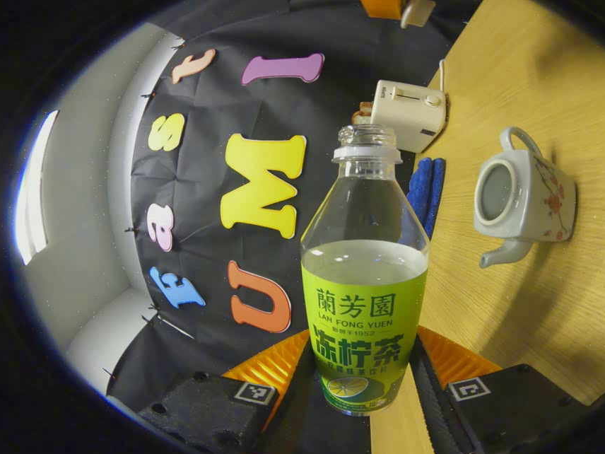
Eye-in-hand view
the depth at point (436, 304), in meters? Point (436, 304) sits about 0.290 meters away.
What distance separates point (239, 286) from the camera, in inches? That's 31.1 inches.
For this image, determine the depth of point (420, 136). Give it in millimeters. The depth is 381 millimeters.
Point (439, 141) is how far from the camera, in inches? Roughly 15.1 inches from the viewpoint.
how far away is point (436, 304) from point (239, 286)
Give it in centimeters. They're about 68.0 centimeters apart.
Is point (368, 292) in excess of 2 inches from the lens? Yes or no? yes
